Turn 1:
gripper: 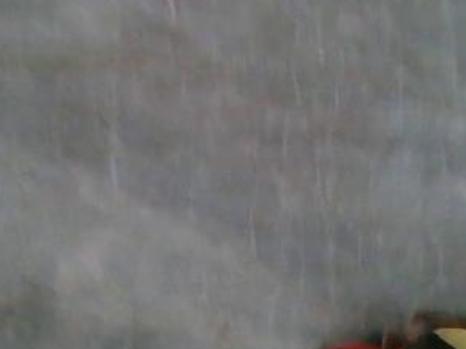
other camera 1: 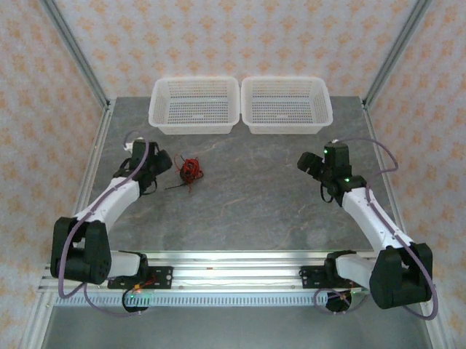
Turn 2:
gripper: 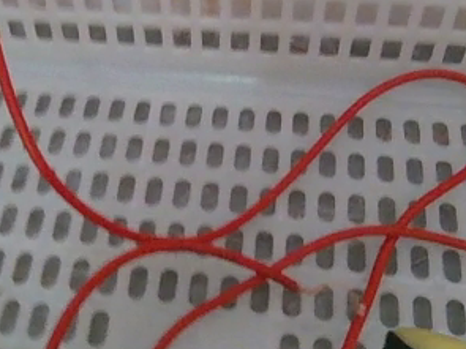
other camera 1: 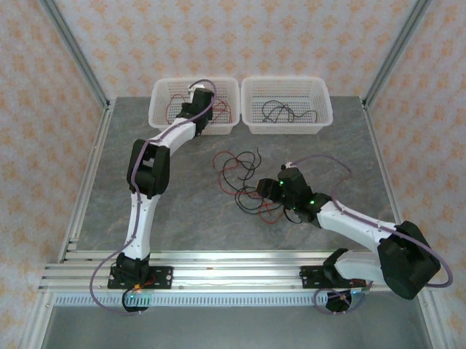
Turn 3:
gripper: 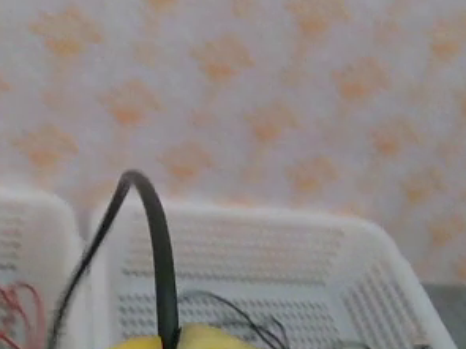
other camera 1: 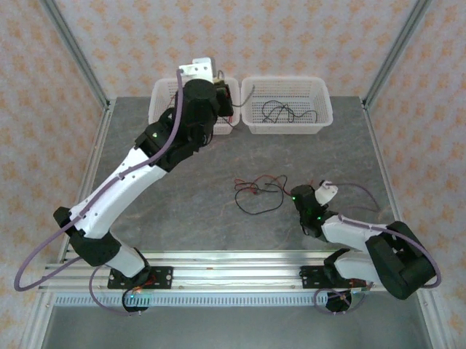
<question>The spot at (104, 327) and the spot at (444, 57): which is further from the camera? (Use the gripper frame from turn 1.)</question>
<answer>spot at (444, 57)</answer>
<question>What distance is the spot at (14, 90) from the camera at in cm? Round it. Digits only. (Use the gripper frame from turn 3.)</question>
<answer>54</answer>
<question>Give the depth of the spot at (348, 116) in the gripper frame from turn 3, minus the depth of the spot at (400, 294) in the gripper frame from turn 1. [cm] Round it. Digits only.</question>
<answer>42</answer>
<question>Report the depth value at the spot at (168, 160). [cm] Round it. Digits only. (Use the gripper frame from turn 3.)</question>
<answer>63</answer>
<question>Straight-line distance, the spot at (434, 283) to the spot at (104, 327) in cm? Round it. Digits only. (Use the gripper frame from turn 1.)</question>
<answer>12</answer>
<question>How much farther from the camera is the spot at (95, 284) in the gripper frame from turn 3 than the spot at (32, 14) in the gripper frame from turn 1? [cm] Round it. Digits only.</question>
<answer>35</answer>
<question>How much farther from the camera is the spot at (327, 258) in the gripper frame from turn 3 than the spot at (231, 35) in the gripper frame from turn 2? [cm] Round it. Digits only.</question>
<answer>53</answer>
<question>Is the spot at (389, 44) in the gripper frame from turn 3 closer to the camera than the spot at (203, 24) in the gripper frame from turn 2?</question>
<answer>no</answer>
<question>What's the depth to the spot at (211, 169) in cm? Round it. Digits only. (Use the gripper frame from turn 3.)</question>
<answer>65</answer>
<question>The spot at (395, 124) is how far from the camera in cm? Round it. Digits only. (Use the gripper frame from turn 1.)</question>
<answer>24</answer>
